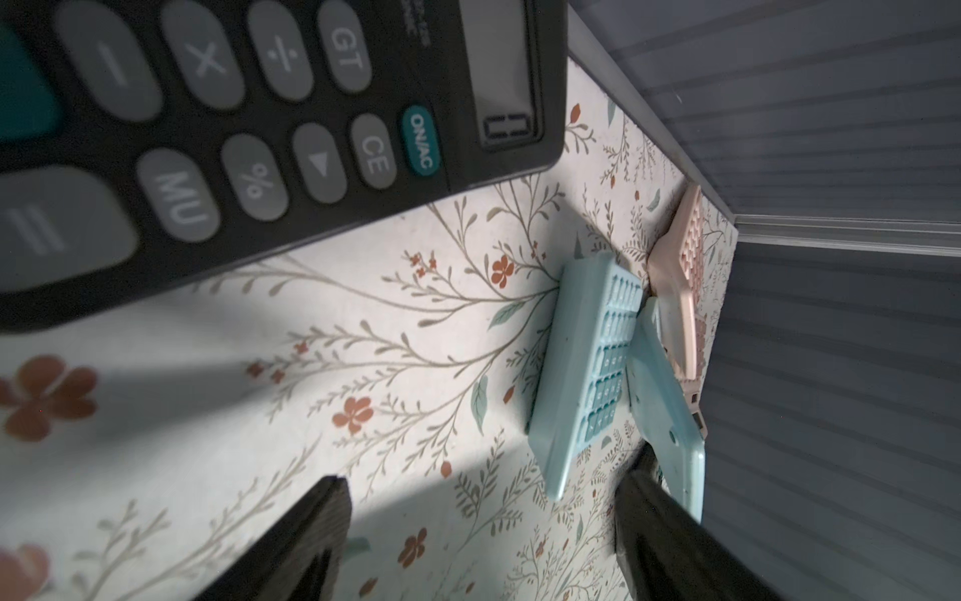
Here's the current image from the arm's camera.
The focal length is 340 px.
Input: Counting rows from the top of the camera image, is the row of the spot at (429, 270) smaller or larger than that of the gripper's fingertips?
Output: Smaller
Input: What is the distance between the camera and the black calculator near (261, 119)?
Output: 7 cm
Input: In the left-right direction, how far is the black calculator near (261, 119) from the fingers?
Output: 5 cm left
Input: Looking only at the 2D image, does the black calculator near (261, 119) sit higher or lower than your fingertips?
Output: Higher
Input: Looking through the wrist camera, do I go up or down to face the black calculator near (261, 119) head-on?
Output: Up
